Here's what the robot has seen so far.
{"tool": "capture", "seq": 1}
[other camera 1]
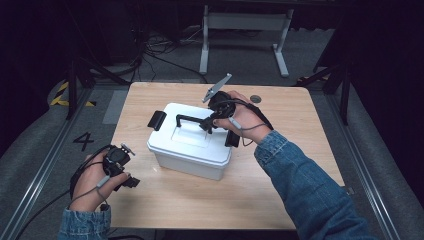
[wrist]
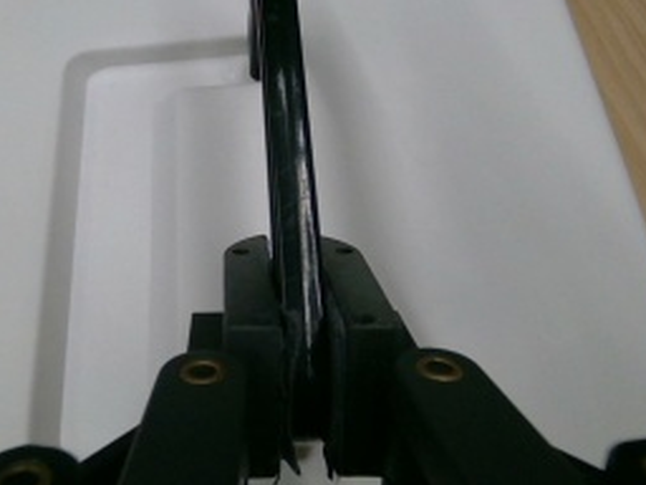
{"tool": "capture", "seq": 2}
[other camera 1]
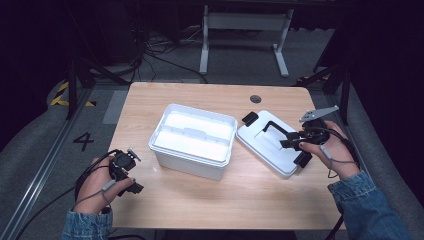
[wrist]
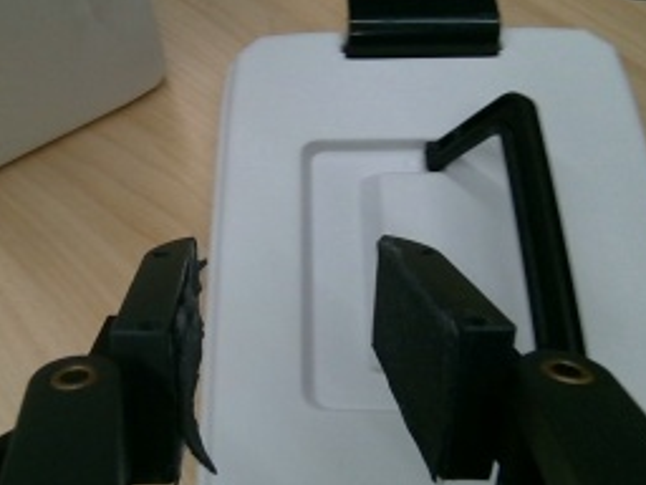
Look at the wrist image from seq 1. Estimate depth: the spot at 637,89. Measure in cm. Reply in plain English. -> About 33 cm from the camera.
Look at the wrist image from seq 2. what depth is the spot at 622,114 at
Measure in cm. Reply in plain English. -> Roughly 25 cm.
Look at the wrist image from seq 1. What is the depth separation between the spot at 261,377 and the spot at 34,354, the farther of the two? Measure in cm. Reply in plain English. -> 4 cm more distance.
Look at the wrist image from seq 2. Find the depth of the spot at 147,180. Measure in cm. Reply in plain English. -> Close to 25 cm.
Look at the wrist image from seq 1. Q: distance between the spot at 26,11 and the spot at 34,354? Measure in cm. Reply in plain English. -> Looks like 11 cm.
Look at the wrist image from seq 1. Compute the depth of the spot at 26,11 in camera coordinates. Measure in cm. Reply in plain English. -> It's roughly 16 cm from the lens.
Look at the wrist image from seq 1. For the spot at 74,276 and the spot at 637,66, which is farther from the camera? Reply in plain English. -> the spot at 637,66
